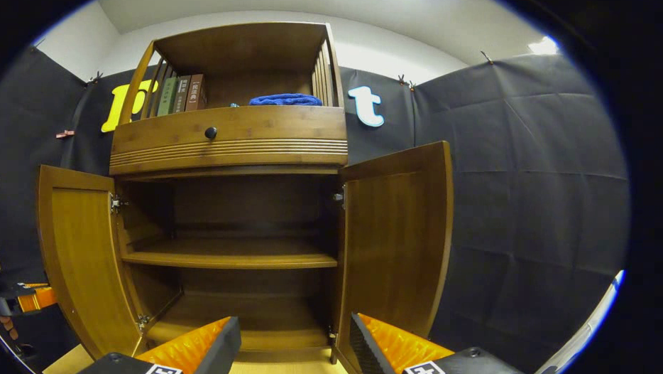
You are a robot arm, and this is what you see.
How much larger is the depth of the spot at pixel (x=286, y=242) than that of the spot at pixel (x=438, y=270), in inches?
About 17.8 inches.
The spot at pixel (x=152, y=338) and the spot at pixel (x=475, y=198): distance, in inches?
About 52.0 inches.
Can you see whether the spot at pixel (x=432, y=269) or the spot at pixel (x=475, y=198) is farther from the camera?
The spot at pixel (x=475, y=198).
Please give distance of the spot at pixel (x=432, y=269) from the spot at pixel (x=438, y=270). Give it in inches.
About 0.4 inches.
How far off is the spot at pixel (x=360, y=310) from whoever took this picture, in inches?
About 14.4 inches.
